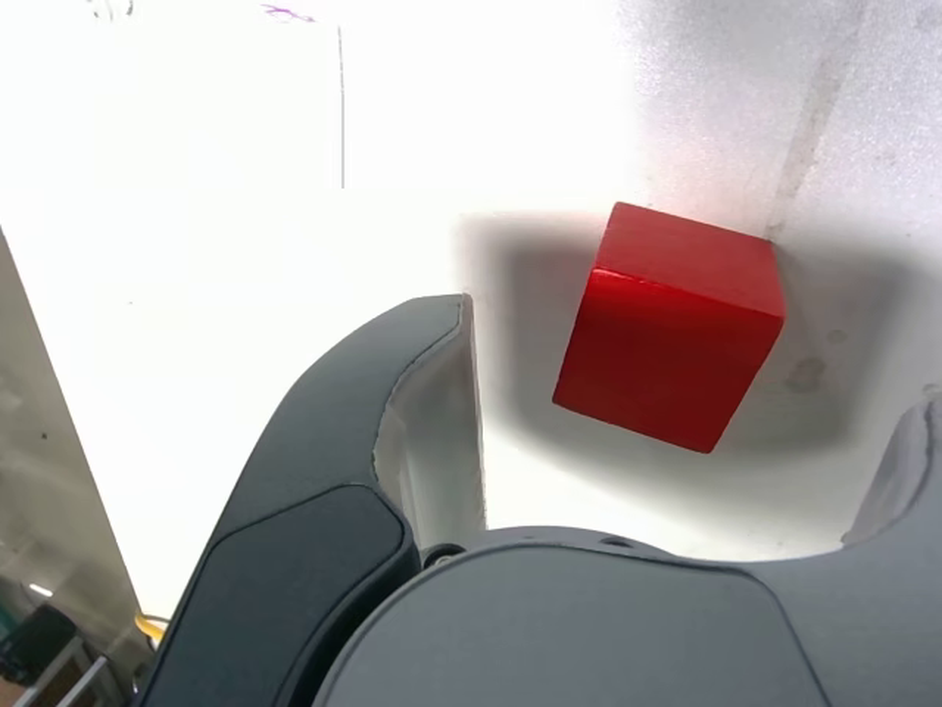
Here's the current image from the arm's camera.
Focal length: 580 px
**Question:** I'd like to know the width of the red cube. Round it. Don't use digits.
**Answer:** four centimetres

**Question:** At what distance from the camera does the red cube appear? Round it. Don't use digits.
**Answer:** twelve centimetres

